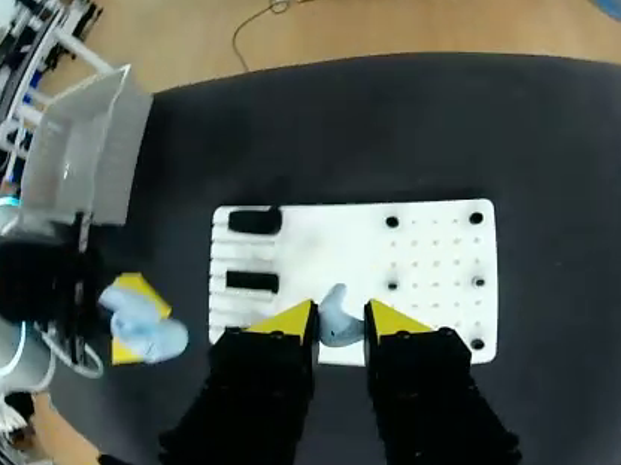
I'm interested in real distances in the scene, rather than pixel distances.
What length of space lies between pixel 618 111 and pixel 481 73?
0.19 m

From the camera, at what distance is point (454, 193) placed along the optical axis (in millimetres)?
282

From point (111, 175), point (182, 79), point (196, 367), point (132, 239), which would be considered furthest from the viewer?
point (182, 79)

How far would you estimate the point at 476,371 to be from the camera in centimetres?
25.3

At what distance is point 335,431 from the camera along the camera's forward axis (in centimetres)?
28.8

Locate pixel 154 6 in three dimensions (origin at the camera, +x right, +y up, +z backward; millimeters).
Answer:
(-1334, 1713, -1813)

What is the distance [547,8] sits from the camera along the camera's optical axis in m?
0.89

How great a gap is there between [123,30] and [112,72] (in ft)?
8.01

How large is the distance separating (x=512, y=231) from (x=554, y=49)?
4.257ft

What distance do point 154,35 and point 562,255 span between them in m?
2.44

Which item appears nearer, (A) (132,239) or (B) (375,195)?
(B) (375,195)

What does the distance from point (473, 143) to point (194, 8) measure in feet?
7.04

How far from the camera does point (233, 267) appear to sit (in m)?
0.34

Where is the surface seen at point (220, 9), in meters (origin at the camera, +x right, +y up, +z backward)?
(-0.605, 1.320, -1.518)

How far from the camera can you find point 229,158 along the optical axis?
1.217 ft

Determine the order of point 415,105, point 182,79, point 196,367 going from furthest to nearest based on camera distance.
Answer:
1. point 182,79
2. point 196,367
3. point 415,105

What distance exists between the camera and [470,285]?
0.854 feet

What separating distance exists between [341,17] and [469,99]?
128.2cm

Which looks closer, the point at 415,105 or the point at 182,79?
the point at 415,105

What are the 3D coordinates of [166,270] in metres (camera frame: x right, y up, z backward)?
(-0.187, -0.053, -0.379)

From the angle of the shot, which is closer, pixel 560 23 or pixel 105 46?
pixel 560 23

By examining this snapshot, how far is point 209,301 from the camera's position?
342mm

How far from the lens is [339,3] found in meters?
1.25
